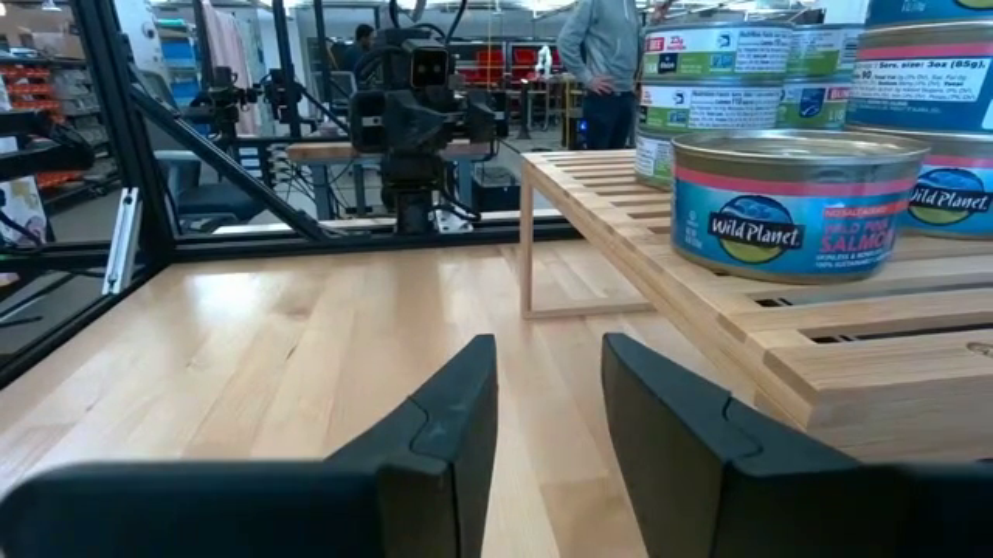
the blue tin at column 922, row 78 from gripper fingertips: 237 mm
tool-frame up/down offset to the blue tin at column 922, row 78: 60 mm up
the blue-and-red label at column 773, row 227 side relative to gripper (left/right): right
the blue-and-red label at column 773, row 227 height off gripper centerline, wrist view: 12 mm up
